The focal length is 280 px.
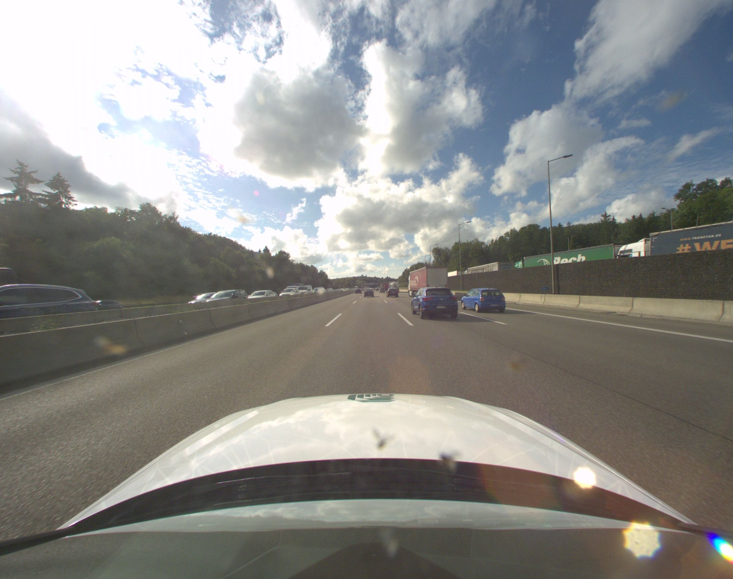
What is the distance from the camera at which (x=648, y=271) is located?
17.5 m

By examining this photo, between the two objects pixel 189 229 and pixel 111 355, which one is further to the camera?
pixel 189 229

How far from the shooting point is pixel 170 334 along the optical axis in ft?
28.5

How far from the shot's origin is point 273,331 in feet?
34.1

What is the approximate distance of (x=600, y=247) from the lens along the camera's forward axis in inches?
982

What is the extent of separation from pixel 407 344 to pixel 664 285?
62.0 ft

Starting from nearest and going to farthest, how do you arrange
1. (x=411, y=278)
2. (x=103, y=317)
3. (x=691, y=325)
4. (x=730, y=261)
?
1. (x=103, y=317)
2. (x=691, y=325)
3. (x=730, y=261)
4. (x=411, y=278)

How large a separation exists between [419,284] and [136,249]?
55292mm

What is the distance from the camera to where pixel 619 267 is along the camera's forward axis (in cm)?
1929

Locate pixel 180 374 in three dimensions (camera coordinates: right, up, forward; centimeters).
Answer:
(-351, -157, 535)

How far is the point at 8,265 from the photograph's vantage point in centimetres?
3864

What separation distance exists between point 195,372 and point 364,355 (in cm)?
337

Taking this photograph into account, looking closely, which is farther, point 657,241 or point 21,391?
point 657,241

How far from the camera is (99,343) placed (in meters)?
6.53

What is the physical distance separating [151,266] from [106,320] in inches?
2566

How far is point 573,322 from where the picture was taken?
1124cm

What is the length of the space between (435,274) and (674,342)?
25345 mm

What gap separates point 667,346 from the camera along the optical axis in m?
6.82

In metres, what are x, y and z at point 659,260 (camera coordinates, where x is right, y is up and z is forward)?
(17.52, 1.74, 16.92)

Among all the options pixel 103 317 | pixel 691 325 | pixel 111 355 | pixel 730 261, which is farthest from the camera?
pixel 730 261

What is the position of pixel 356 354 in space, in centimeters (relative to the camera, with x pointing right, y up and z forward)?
(-23, -147, 654)

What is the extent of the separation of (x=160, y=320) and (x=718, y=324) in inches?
733

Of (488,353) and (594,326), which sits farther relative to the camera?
(594,326)
